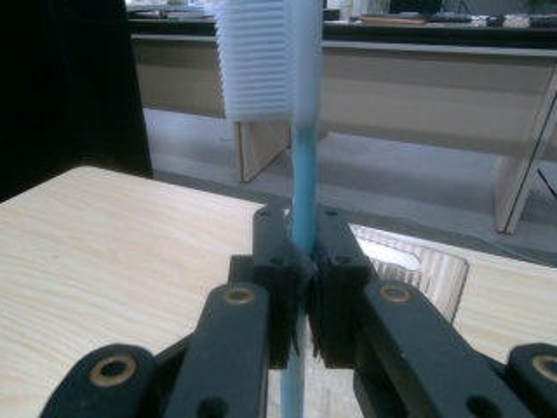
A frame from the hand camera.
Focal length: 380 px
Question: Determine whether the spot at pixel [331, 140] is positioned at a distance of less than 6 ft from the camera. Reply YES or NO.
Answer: NO

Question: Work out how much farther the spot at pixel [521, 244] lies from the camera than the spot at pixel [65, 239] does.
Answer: 3.5 ft

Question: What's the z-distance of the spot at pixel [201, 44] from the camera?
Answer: 5.5 ft

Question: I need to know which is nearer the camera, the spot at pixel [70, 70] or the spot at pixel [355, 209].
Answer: The spot at pixel [70, 70]

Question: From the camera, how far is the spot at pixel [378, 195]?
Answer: 6.1 ft

